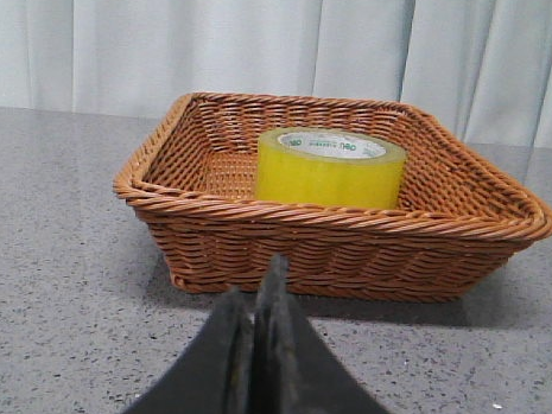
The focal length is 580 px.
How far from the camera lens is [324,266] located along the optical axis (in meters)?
0.318

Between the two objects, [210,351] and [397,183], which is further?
[397,183]

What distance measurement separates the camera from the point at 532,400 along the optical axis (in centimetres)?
27.4

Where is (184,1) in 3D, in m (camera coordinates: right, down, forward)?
(-0.115, -0.258, 0.730)

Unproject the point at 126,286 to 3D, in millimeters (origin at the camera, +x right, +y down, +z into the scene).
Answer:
(-88, 47, 340)

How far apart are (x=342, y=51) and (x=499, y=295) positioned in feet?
1.504

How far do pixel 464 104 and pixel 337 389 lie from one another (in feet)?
2.489

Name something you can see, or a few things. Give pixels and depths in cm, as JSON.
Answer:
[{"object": "tape", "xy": [331, 165], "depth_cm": 39.1}]

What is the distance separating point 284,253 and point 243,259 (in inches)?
0.91

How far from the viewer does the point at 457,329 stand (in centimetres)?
32.8

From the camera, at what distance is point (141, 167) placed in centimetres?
33.8

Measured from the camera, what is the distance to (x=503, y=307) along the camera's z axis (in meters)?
0.357

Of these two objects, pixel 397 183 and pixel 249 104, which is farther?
pixel 249 104

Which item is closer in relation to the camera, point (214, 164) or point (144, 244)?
point (144, 244)

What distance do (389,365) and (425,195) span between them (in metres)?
0.202

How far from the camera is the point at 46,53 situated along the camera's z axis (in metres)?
0.746

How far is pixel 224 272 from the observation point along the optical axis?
325mm

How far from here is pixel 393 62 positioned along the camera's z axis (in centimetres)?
75.7
